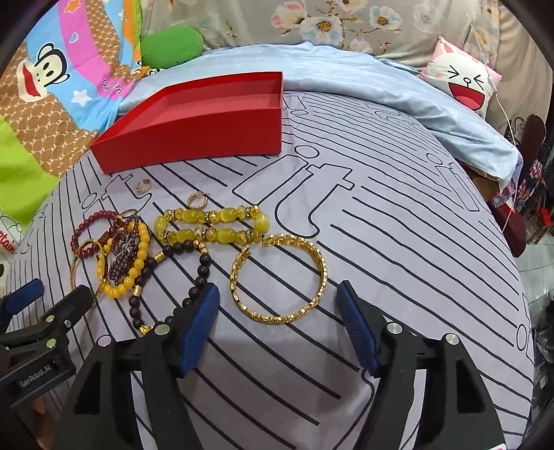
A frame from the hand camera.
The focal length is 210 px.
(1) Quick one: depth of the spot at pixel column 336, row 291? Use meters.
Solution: 0.121
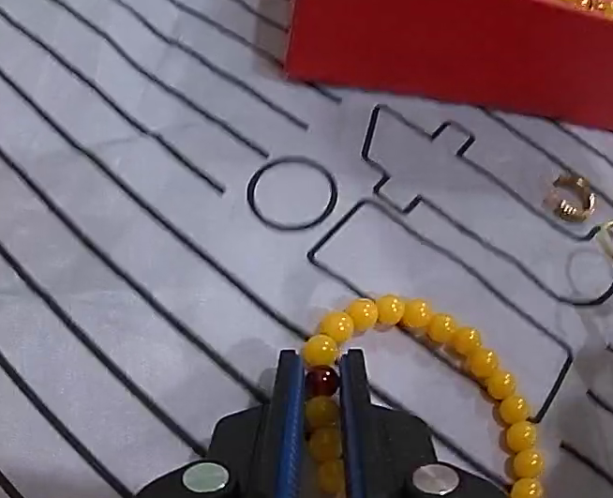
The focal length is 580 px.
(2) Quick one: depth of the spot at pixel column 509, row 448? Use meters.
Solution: 0.130
